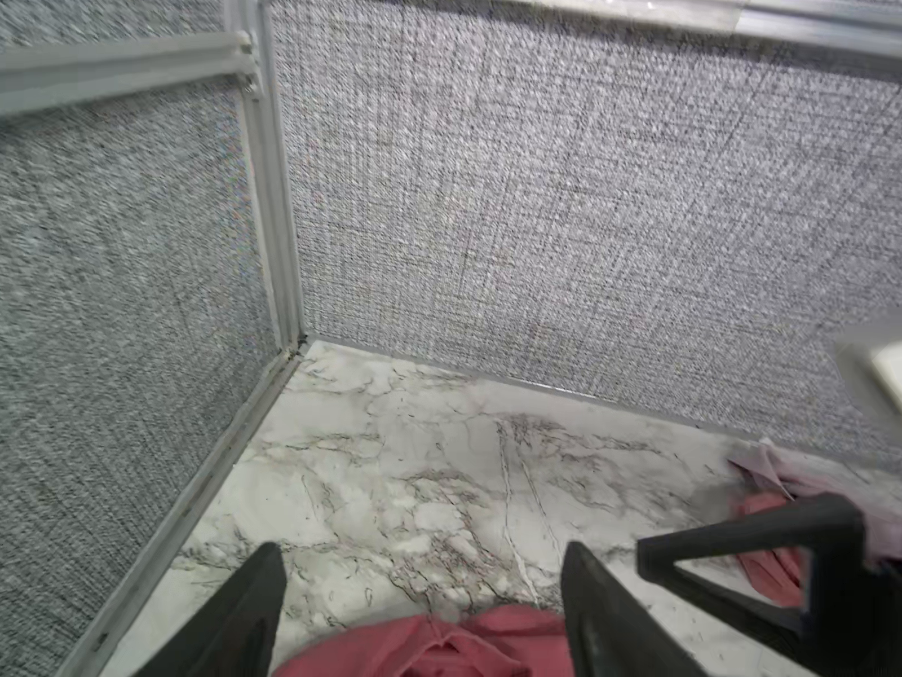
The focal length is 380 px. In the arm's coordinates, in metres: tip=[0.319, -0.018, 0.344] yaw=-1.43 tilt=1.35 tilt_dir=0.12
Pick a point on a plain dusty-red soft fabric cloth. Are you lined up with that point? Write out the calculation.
Plain dusty-red soft fabric cloth: at (513, 640)
Going straight down, the gripper lands: below the image
Gap right in the image ≈ 0.126 m
Gap up in the image ≈ 0.069 m
Image right, in the arm's axes = (cos(yaw), sin(yaw)) = (cos(-1.43), sin(-1.43)) = (0.140, -0.990)
Image up, in the arm's axes = (-sin(yaw), cos(yaw)) = (0.990, 0.140)
Move = gap right × image right + gap up × image up = 0.126 × (0.140, -0.990) + 0.069 × (0.990, 0.140) = (0.086, -0.115) m
Target = tip + move = (0.319, -0.018) + (0.086, -0.115) = (0.405, -0.133) m
Distance to move = √(0.086² + (-0.115)²) = 0.144 m
Lined up (within 0.02 m)? 0.144 ≥ 0.02, so no
